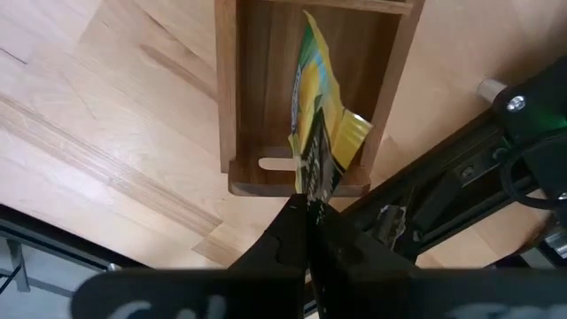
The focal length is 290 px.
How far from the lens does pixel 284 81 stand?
168 mm

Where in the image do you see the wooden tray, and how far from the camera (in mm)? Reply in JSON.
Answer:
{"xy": [225, 97], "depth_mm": 124}

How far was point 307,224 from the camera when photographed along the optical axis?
0.267 feet

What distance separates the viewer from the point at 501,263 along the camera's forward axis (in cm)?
29.5

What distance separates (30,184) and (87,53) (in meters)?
0.113

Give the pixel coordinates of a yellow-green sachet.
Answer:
(320, 115)

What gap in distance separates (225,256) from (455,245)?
0.709 feet

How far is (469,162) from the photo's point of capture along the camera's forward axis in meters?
0.186

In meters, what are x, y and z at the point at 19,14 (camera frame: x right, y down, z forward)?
(-0.131, -0.073, 0.143)

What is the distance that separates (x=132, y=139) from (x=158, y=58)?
5.9 centimetres

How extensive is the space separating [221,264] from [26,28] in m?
0.216

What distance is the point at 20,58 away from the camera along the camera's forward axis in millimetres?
155

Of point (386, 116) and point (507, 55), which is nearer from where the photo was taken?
point (386, 116)

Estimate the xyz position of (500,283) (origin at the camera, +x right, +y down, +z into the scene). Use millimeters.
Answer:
(27, 15, 35)

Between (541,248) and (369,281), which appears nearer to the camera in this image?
(369,281)

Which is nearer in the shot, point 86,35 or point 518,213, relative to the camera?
point 86,35

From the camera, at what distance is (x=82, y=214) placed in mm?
221

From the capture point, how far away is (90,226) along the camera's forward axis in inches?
8.99

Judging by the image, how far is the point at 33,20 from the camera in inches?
5.72
